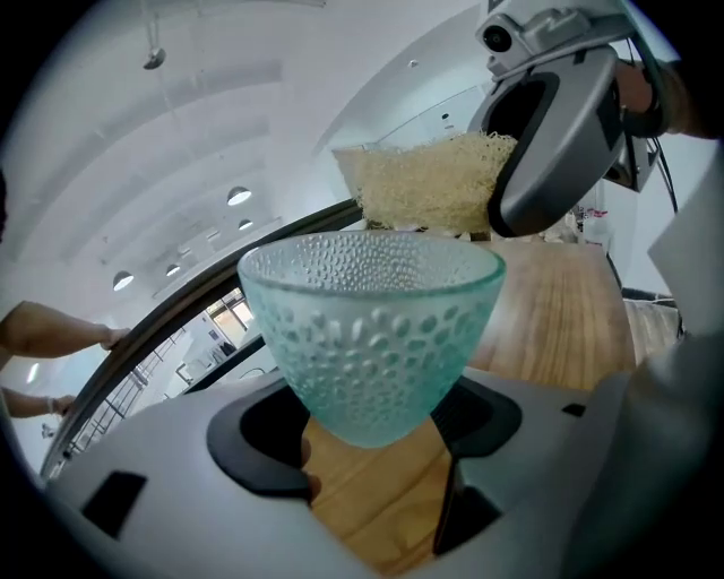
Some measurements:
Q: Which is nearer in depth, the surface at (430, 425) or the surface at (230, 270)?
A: the surface at (430, 425)
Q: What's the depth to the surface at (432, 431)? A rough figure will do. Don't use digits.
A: sixteen centimetres
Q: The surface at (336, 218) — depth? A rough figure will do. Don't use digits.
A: fifty centimetres
